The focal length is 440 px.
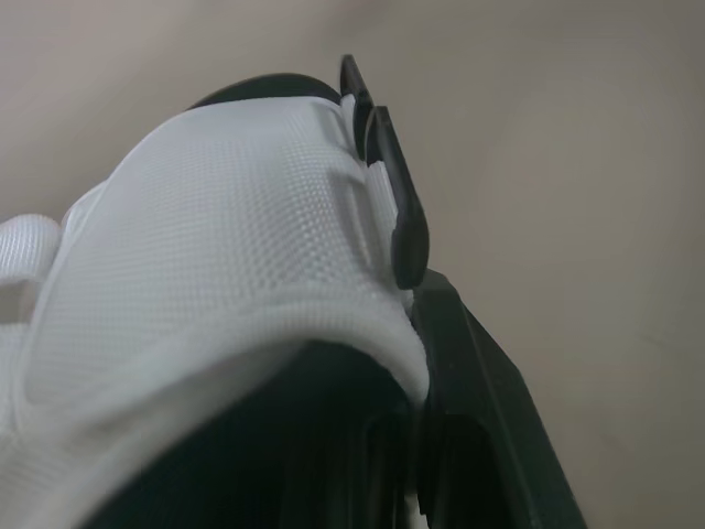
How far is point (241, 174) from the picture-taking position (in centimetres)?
7.3

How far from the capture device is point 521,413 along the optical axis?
2.30 inches

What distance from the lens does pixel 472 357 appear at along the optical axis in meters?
0.063

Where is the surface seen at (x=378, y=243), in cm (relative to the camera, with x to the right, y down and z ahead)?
(0.4, -0.3, 6.6)

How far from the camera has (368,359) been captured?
0.063 metres

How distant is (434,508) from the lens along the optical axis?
6.2cm

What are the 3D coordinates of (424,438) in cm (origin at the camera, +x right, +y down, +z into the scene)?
(1.0, 2.5, 6.2)

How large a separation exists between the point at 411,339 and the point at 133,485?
0.043 metres

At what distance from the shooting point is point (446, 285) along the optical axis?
0.232 feet

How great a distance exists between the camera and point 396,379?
0.062m

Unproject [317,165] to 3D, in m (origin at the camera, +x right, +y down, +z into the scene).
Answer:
(-0.006, -0.017, 0.074)

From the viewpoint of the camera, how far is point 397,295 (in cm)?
6.6

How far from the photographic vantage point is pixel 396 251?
62mm
